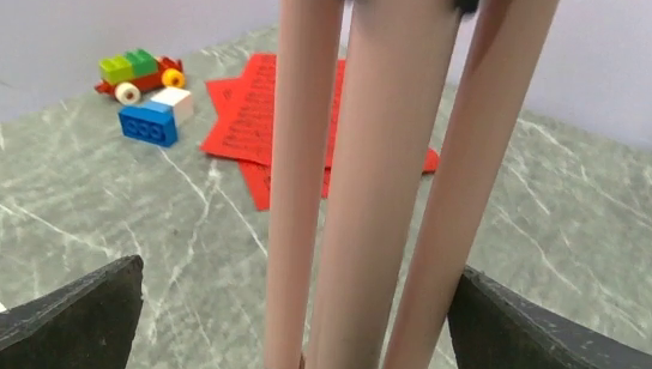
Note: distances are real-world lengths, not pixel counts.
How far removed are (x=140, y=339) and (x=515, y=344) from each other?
1.108 ft

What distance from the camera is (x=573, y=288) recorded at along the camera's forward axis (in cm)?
43.2

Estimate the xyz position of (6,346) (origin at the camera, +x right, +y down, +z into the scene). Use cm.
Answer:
(-5.2, 2.7, 8.2)

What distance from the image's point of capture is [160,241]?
0.461m

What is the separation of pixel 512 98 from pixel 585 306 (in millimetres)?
388

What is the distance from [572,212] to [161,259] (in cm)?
39.4

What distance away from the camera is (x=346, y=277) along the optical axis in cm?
9.9

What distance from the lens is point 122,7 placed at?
68.4 cm

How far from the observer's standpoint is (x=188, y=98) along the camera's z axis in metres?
0.628

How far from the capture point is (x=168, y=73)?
68.1 centimetres

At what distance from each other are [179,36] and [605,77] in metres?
0.578

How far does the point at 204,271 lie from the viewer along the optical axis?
0.434m

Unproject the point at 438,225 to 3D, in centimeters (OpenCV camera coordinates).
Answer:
(2.3, 0.9, 10.9)

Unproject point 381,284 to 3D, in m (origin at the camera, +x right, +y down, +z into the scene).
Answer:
(0.011, 0.020, 0.100)

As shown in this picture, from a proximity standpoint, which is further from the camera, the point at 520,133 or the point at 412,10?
the point at 520,133

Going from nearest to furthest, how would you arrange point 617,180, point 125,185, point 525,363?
1. point 525,363
2. point 125,185
3. point 617,180

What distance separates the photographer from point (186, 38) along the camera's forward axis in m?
0.779

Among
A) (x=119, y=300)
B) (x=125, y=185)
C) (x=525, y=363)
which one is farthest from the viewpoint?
(x=125, y=185)

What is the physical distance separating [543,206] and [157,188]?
38.9 cm

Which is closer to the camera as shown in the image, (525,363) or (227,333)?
(525,363)

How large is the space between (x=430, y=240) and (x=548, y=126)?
1.979ft

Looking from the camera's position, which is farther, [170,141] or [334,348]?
[170,141]

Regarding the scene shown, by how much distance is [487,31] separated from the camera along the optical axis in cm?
8.6
